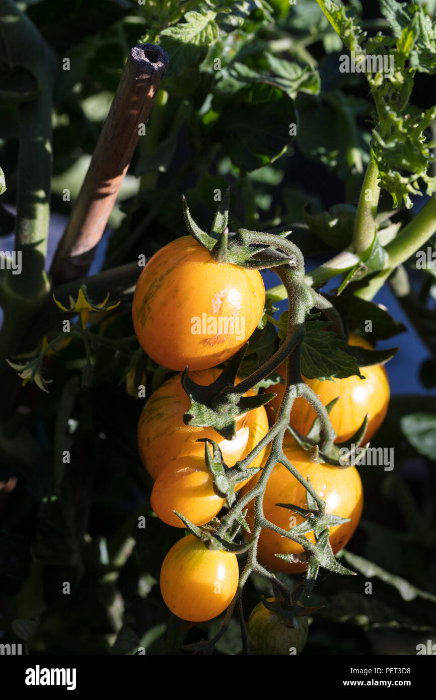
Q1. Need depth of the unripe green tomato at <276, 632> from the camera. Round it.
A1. approx. 28 cm

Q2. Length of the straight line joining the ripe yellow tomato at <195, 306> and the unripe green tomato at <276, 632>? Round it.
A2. approx. 10 cm

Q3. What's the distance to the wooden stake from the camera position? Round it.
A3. approx. 32 cm

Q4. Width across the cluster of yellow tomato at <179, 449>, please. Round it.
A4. approx. 8 cm

